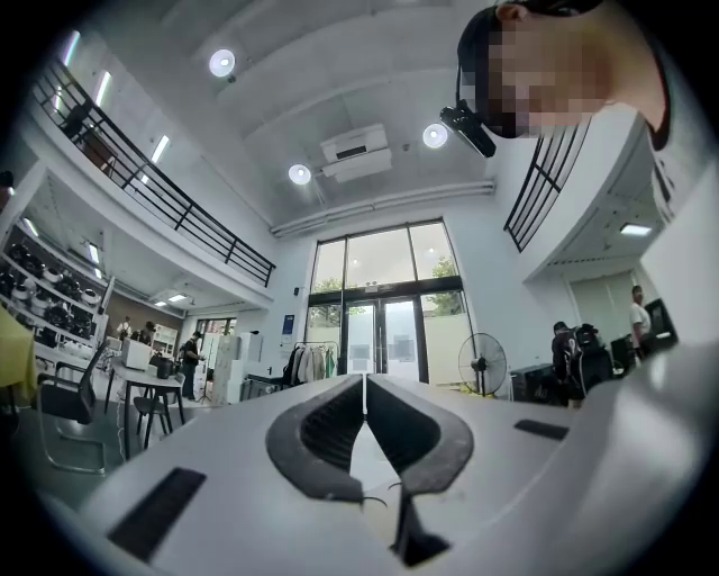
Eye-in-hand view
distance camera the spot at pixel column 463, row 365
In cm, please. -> 266.9 cm.
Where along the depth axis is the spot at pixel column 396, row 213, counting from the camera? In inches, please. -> 160.3 in.
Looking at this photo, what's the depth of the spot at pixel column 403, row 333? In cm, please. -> 329.6 cm.
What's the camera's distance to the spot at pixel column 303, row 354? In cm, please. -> 307.9 cm.
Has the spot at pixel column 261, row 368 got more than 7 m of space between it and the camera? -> No.
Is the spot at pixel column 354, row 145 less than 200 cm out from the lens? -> No.
